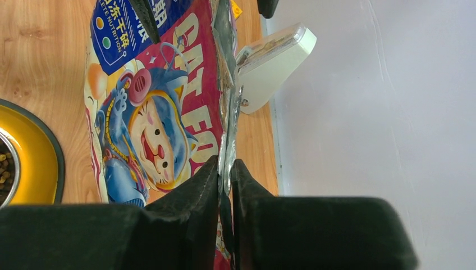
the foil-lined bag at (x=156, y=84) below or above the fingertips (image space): above
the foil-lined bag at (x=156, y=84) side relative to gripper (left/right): left
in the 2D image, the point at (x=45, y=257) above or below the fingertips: below
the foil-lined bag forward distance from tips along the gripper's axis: 3 in
